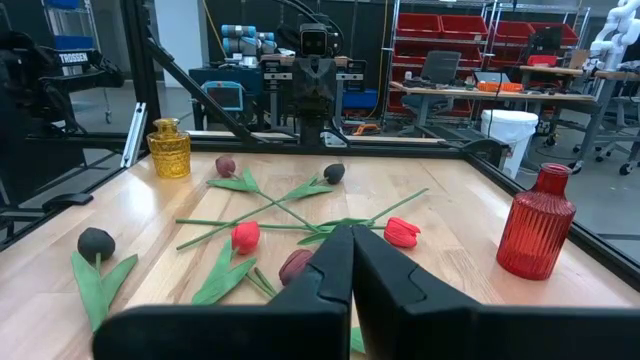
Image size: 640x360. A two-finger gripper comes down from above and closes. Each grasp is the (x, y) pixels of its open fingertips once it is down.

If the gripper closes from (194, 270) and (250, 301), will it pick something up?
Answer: Yes

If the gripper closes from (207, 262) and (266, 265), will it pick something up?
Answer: Yes

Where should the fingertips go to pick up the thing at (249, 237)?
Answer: [[213, 255], [262, 264]]

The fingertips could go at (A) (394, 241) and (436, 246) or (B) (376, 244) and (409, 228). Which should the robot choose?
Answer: B

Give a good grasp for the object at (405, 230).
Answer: [[374, 235], [428, 242]]

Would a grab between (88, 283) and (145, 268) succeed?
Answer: No

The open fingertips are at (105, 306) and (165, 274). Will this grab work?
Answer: No

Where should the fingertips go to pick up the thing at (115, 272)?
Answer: [[61, 292], [124, 284]]

